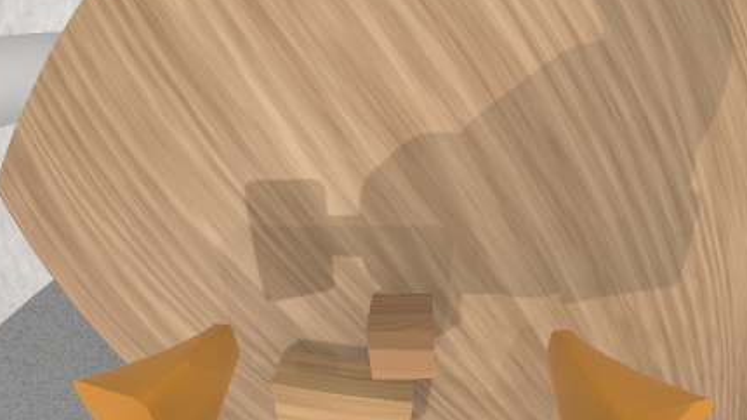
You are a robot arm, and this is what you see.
TCP to the block at x=341, y=405, side/vertical/depth components? left: 20 mm; down: 33 mm; forward: 3 mm
Estimate depth: the block at x=402, y=335. about 123 mm
What left/right and up/down correction puts the block at x=402, y=335 dead ahead of the jaws? right: 5 mm; up: 5 mm
